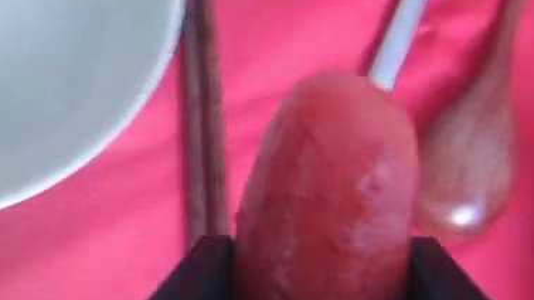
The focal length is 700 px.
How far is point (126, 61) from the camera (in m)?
0.219
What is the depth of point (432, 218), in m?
0.248
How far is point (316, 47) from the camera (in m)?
0.267
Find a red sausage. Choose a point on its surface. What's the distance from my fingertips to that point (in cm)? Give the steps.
Where the fingertips would meet: at (309, 279), depth ≈ 12.0 cm
Red sausage: at (323, 221), depth ≈ 9.6 cm
Forward = object depth - fingertip depth = 9.6 - 12.0 = -2.4 cm
Right of the fingertips ≈ 0.2 cm
Down from the fingertips ≈ -1.4 cm
Distance = sqrt(forward^2 + right^2 + down^2) = sqrt((-2.4)^2 + 0.2^2 + (-1.4)^2) = 2.8 cm
